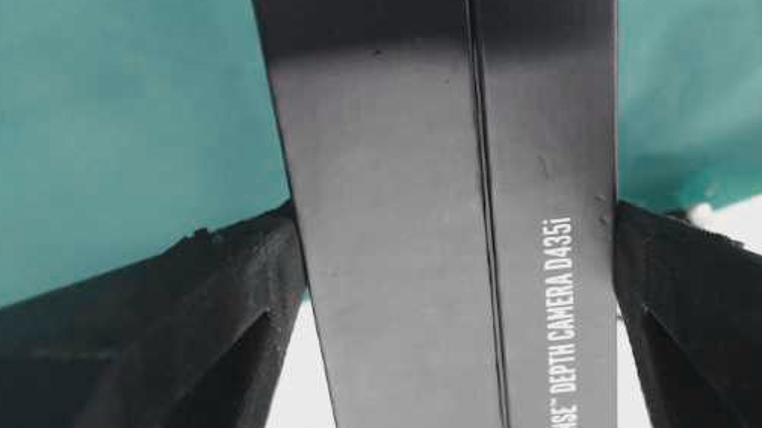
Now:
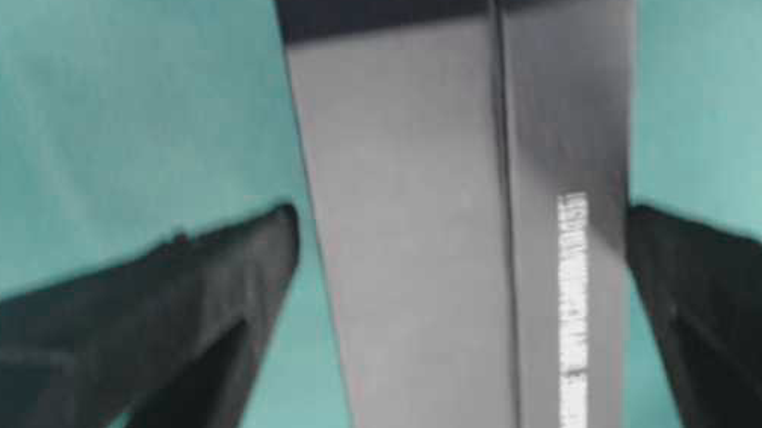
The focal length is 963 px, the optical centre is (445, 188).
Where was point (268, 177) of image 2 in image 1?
hidden
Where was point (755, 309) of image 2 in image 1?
on the gripper
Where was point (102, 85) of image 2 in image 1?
out of view
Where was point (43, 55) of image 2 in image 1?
out of view
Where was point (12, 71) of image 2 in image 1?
out of view
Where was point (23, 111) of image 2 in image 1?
out of view
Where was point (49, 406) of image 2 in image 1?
on the gripper
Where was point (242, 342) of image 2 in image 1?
on the gripper
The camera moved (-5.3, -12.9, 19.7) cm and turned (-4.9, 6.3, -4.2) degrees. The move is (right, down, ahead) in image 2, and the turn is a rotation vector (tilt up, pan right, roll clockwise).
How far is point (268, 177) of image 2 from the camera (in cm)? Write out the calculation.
Match in image 1: hidden, so can't triangulate
Depth ≈ 24.3 cm
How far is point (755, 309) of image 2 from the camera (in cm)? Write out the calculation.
Match in image 1: it moves with the camera, so can't triangulate
Depth ≈ 10.8 cm
